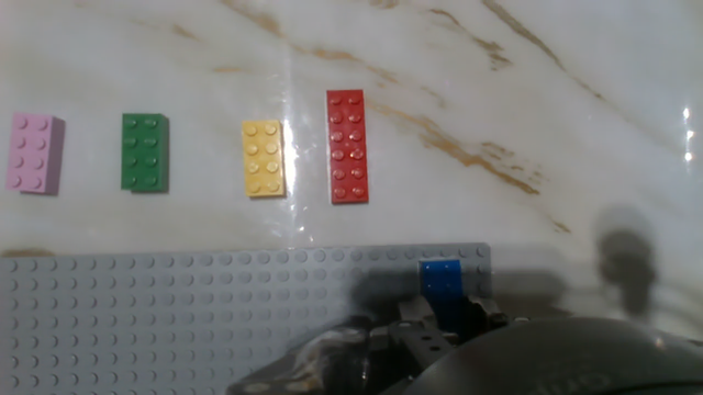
To reach the baseplate, the yellow block at (x=261, y=133) would have to move horizontally in the image, toward the left.
The vertical direction in the picture that takes the baseplate to the yellow block at (x=261, y=133) is up.
